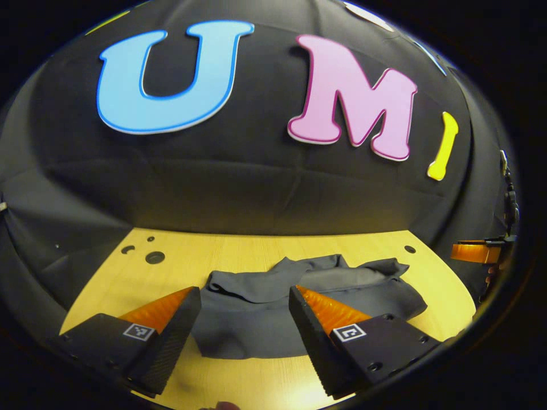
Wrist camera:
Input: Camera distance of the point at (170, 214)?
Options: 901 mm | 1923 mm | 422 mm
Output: 422 mm
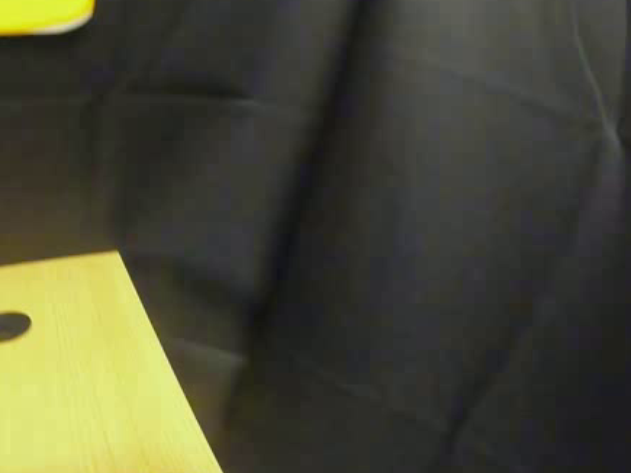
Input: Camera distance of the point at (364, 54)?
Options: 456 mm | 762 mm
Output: 456 mm
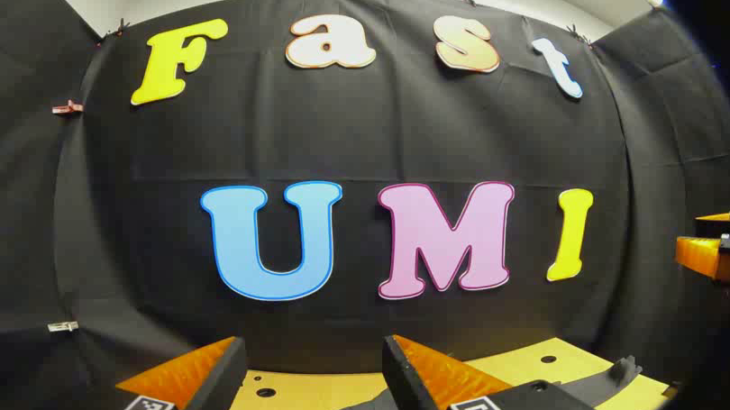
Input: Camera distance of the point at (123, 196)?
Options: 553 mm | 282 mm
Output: 553 mm
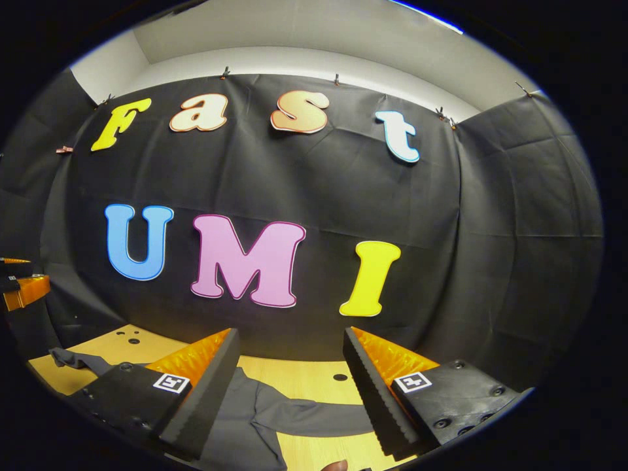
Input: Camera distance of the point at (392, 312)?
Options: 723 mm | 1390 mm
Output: 723 mm
